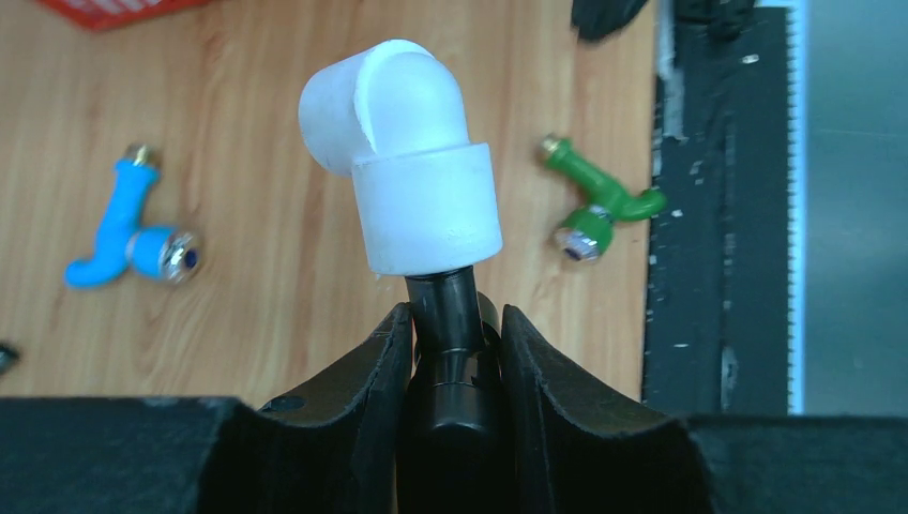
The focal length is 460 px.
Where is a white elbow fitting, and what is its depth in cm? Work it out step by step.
Position in the image: (382, 118)
Endpoints: (353, 55), (456, 267)
Span in pixels = √((456 − 353)² + (267 − 55)²) = 236 px
Real span ≈ 5.7 cm
Distance = focal length × real span / span in pixels = 460 × 5.7 / 236 = 11.1 cm
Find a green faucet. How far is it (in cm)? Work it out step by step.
Position in the image: (581, 236)
Endpoints: (560, 249), (604, 172)
Span in pixels = √((604 − 560)² + (249 − 172)²) = 89 px
Real span ≈ 6.9 cm
Distance = focal length × real span / span in pixels = 460 × 6.9 / 89 = 35.7 cm
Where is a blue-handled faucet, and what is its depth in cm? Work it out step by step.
Position in the image: (159, 248)
Endpoints: (106, 214), (198, 257)
Span in pixels = √((198 − 106)² + (257 − 214)²) = 102 px
Real span ≈ 7.0 cm
Distance = focal length × real span / span in pixels = 460 × 7.0 / 102 = 31.6 cm
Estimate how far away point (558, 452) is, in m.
0.070
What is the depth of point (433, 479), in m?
0.096
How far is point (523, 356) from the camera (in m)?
0.103
